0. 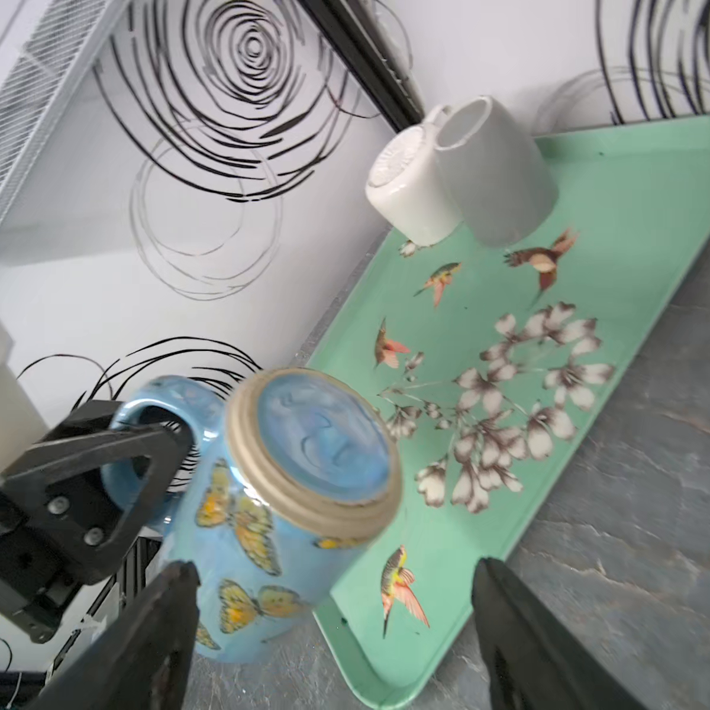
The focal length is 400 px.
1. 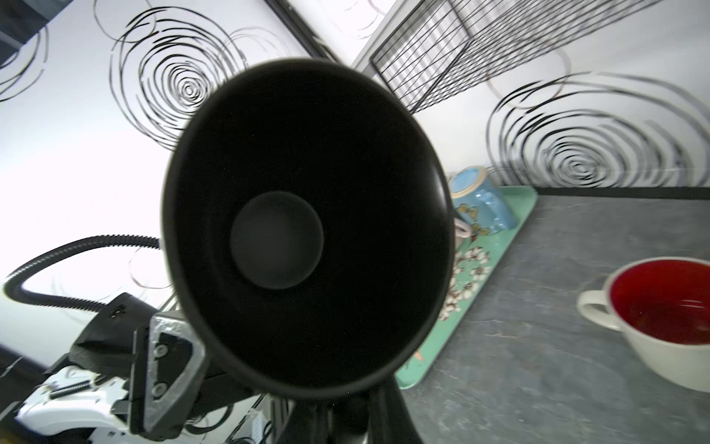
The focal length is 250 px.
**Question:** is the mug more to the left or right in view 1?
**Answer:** right

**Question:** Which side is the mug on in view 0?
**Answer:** right

